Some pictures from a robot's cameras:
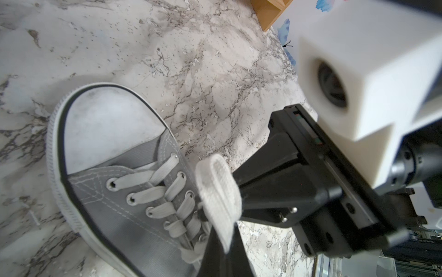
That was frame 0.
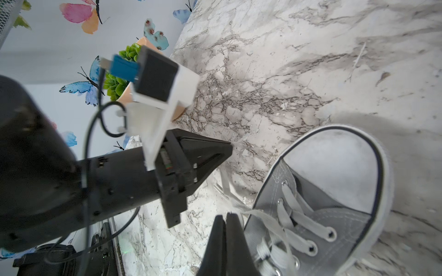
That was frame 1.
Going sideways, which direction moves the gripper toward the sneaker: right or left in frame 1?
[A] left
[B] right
[B]
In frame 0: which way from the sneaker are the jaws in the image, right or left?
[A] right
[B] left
[A]
